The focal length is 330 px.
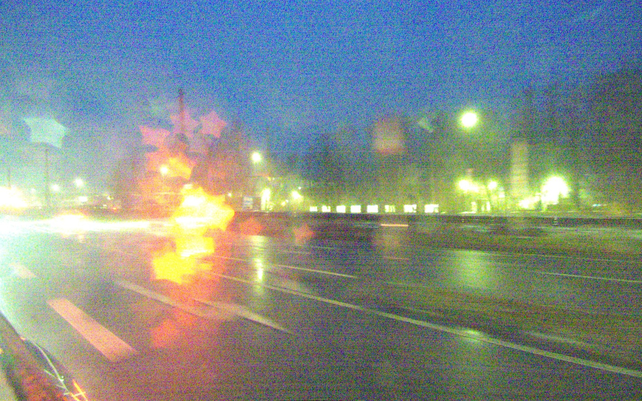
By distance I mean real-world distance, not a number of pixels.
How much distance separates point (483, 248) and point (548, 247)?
1.79m

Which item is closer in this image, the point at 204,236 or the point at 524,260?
the point at 524,260

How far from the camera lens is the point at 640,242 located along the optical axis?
375 inches

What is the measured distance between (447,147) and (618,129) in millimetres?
17022

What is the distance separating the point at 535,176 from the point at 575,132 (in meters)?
7.28

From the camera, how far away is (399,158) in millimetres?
51467

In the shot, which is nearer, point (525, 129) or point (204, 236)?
point (204, 236)

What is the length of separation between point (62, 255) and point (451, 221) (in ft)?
51.2

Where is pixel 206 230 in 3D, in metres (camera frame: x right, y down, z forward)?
(-5.53, 1.51, 16.88)

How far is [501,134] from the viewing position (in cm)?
4796

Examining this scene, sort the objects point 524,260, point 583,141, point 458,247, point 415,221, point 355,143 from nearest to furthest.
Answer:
point 524,260, point 458,247, point 415,221, point 583,141, point 355,143

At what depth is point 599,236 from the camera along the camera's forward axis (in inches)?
412

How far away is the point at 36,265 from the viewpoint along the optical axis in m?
9.27

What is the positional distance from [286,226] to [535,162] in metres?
41.5

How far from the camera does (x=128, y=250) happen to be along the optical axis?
1283 centimetres

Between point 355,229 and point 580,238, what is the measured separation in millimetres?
8388

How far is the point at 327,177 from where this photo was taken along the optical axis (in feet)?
181

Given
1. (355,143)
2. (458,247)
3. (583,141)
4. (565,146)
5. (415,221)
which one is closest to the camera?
(458,247)

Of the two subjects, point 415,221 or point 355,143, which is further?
point 355,143

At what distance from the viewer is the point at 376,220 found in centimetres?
2102

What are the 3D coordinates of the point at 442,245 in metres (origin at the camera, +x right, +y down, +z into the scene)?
(4.48, 1.60, 11.82)

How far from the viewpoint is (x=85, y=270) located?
8.50 meters

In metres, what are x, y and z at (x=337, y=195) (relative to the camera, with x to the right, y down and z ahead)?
(3.57, -0.64, 56.53)
